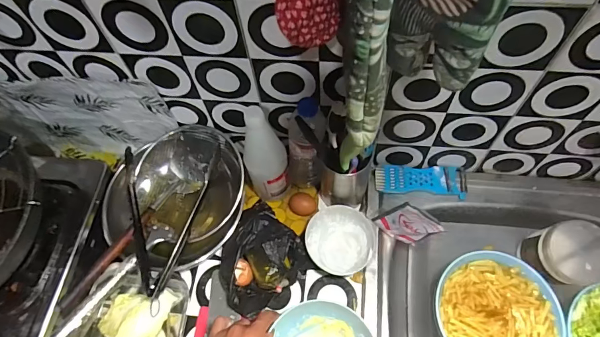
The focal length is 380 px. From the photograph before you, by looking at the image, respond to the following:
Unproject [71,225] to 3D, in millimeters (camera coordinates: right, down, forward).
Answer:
(-375, 94, 621)

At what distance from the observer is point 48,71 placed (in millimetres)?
608

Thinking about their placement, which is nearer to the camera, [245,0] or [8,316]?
[245,0]

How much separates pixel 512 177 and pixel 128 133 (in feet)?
2.476

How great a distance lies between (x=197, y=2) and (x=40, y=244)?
45.7 cm

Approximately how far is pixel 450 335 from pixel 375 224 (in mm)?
217

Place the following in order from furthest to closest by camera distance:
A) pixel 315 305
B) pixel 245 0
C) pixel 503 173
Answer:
1. pixel 503 173
2. pixel 315 305
3. pixel 245 0

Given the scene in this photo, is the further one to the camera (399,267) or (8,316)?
(399,267)

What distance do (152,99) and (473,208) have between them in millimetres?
625

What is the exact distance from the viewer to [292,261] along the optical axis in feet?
2.133

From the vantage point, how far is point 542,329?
1.741 ft

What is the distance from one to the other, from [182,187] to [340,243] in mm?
314

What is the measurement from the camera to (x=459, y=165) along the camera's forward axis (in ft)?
2.355

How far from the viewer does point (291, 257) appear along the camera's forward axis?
2.148ft

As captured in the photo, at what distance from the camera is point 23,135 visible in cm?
75.1

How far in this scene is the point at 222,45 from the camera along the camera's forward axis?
1.730 ft

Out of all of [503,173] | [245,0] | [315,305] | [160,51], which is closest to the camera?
[245,0]

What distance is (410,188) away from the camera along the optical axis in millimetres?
720

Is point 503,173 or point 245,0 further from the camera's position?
point 503,173

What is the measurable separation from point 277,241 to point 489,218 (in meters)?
0.415

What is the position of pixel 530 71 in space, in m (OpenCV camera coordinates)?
(0.310, -0.130, 0.503)

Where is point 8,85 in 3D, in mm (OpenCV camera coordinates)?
(-479, -135, 620)

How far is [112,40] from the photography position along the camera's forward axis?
53.6 centimetres
